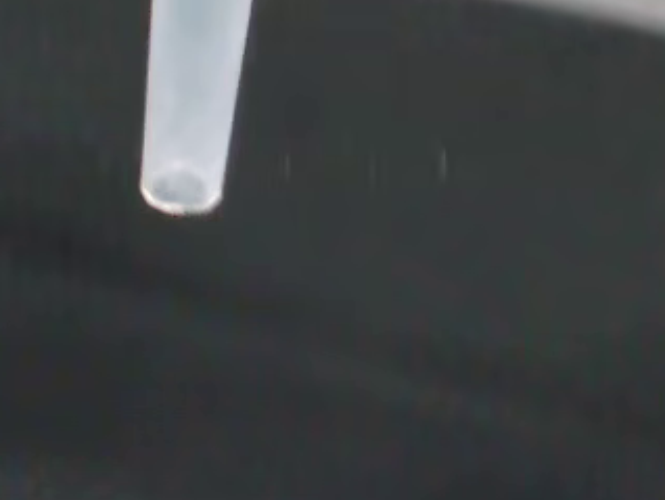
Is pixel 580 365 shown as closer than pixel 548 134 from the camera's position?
Yes

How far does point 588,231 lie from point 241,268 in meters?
0.121

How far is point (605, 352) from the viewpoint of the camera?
366 millimetres

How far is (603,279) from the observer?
400 millimetres

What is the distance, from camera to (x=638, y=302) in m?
0.391

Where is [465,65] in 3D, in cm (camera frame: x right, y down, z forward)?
(5.6, -7.8, 53.2)

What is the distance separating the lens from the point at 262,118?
18.56 inches

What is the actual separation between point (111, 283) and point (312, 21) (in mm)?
225

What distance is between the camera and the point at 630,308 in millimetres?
388

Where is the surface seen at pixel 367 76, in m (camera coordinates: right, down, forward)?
(0.014, -0.070, 0.512)

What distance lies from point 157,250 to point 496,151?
0.472ft

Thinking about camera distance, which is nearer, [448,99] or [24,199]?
[24,199]

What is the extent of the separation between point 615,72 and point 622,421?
0.242 metres

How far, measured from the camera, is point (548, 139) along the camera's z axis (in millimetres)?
481

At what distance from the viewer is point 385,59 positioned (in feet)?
1.731

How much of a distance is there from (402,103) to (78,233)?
0.156 m

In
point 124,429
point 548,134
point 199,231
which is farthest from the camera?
point 548,134

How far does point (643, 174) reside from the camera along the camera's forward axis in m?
0.465

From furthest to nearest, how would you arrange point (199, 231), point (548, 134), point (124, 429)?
point (548, 134) → point (199, 231) → point (124, 429)

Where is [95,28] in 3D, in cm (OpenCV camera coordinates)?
(-9.7, -9.1, 52.5)

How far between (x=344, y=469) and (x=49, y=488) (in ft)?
0.223

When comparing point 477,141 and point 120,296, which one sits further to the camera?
point 477,141

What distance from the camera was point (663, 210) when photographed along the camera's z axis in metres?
0.443
